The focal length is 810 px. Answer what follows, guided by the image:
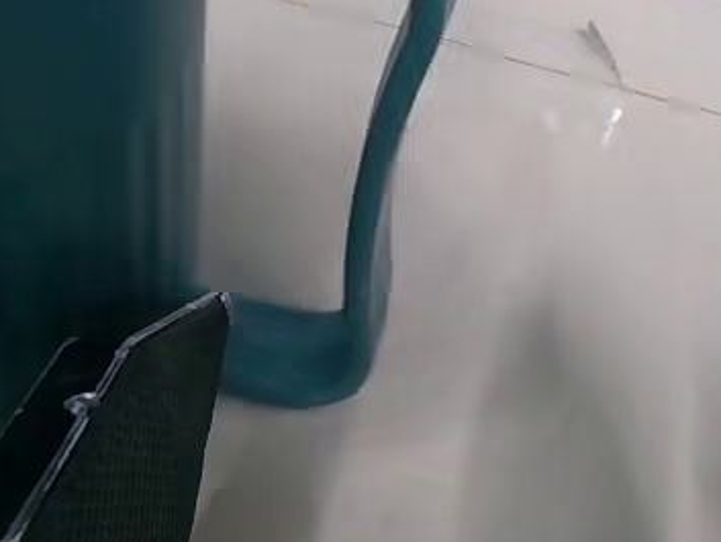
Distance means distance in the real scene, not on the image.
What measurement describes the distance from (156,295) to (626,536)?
0.07 meters

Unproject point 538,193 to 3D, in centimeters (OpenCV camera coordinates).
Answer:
(3.6, -1.6, 16.0)

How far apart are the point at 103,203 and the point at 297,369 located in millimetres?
45

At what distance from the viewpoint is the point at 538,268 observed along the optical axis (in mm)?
143

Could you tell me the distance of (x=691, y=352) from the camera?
13.1 centimetres

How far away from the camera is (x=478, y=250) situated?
0.471 ft

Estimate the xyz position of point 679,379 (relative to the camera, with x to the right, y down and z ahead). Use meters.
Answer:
(0.051, 0.017, 0.126)

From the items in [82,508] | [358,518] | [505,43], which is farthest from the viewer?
[505,43]

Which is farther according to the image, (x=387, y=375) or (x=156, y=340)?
(x=387, y=375)

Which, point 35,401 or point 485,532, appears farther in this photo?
point 485,532

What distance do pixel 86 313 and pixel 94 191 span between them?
0.01 meters

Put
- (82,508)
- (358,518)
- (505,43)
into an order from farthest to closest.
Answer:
(505,43) → (358,518) → (82,508)

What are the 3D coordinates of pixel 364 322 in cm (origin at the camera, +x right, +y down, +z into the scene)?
(0.1, 0.7, 11.8)

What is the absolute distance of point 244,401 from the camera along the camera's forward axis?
114 mm

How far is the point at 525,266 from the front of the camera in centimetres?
14.3

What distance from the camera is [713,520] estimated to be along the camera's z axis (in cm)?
10.9

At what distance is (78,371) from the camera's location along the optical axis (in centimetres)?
7.0

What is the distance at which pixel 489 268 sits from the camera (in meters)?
0.14

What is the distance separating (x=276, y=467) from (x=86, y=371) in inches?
1.71

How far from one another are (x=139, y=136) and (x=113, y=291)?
0.056 feet

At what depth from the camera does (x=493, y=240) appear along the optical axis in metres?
0.15

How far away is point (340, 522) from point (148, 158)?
0.05 metres

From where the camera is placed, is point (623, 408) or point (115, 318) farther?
point (623, 408)
